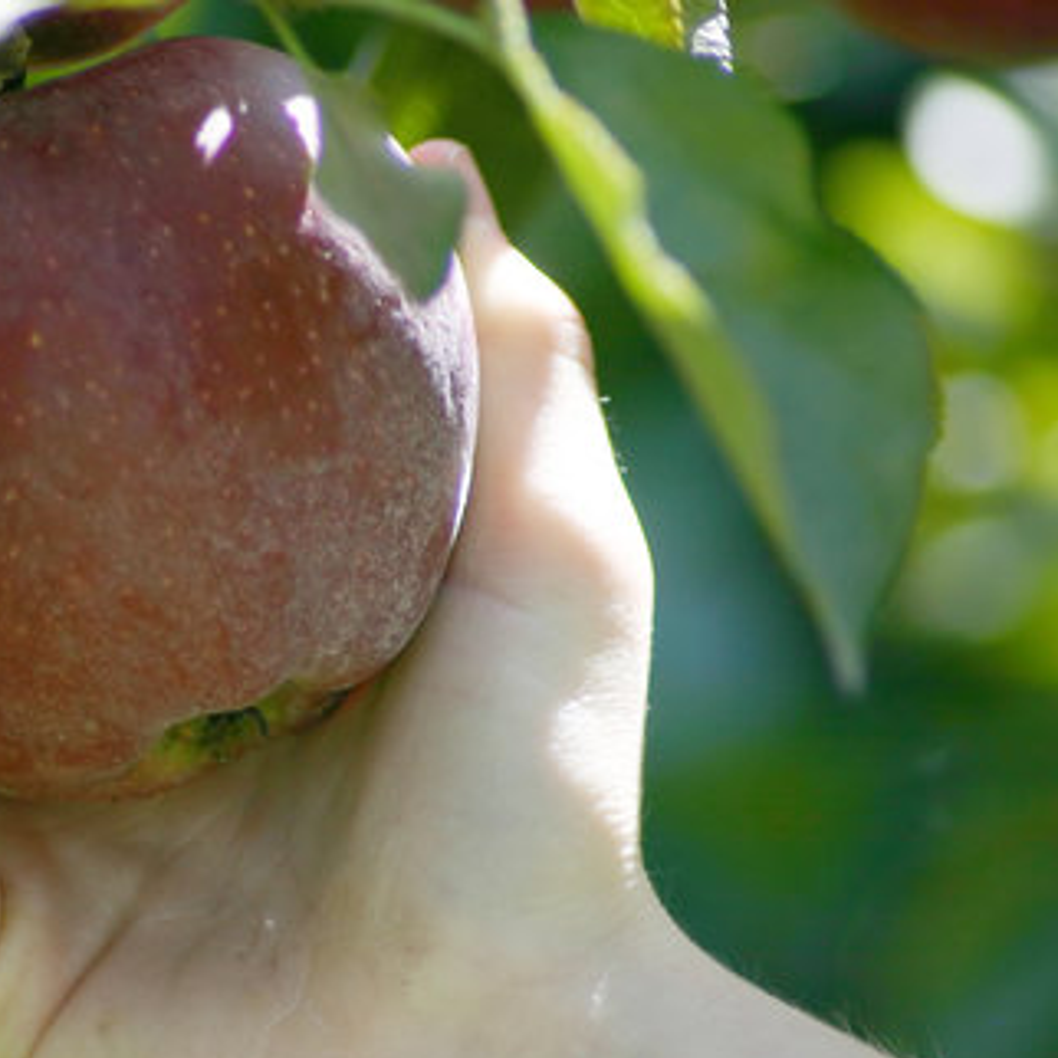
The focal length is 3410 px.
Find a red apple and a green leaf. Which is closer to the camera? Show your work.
Red apple: pixel (100, 428), depth ≈ 38.3 cm
Green leaf: pixel (754, 307), depth ≈ 31.3 cm
Compare the depths: 31.3 < 38.3
Closer to the camera: green leaf
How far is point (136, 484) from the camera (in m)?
0.384
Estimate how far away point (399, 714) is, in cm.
45.5
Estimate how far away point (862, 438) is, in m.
0.307
